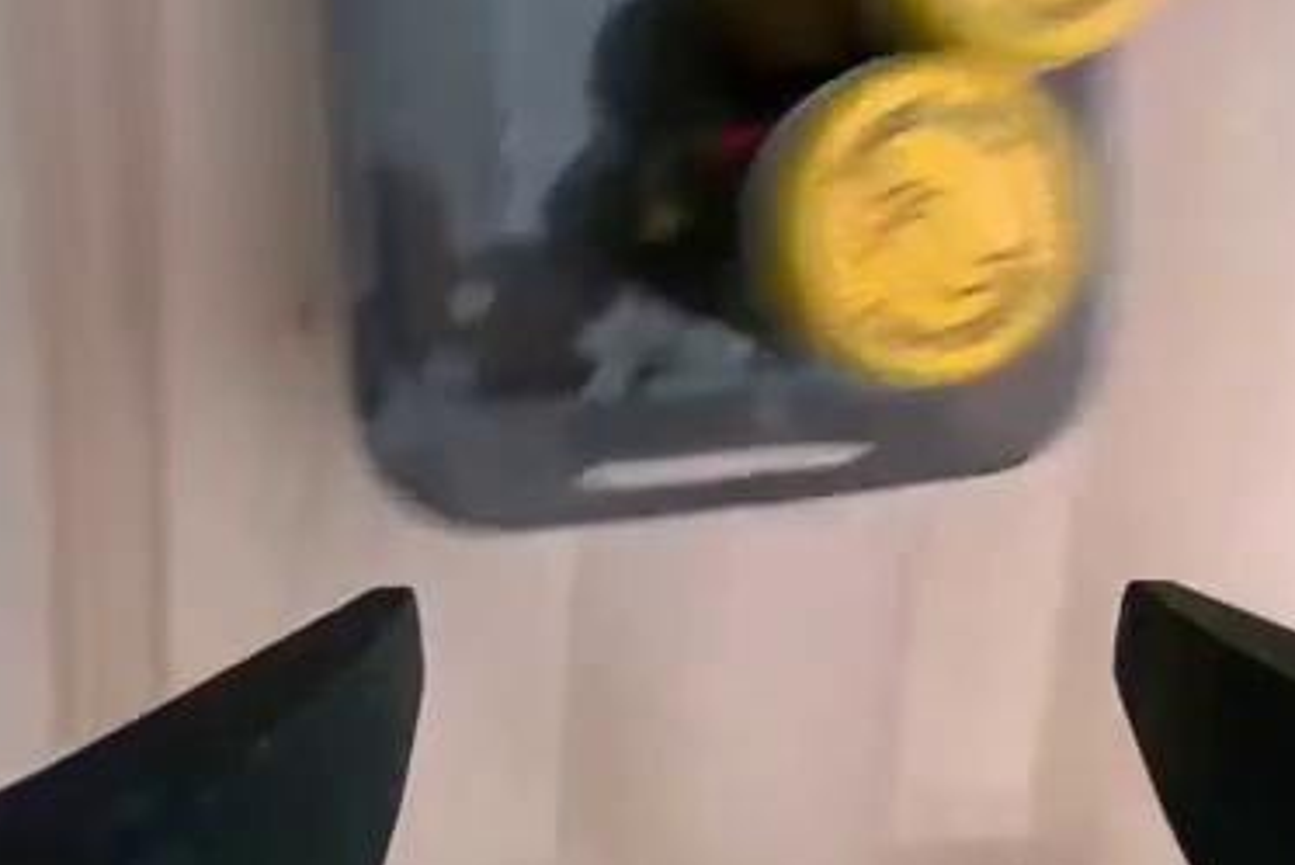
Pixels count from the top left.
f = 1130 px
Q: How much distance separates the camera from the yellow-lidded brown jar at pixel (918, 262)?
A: Approximately 16.3 centimeters.
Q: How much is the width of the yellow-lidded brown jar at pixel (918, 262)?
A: I'd put it at 5.1 centimeters.
